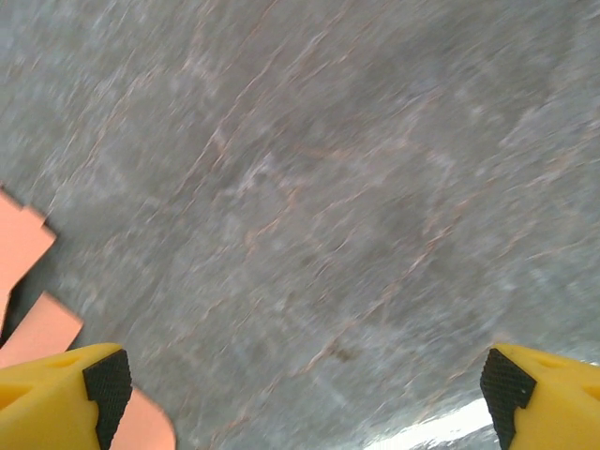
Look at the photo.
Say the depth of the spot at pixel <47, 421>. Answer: 6.6 cm
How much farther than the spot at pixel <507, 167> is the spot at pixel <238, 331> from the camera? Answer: 3.6 cm
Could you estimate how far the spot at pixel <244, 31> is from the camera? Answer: 19.3 cm
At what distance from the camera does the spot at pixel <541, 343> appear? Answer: 15.8 cm
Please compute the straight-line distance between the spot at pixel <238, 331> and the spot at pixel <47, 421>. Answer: 13.3 cm
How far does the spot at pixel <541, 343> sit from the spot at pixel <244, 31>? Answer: 20.8 cm
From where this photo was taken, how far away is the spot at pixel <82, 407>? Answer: 7.5 cm
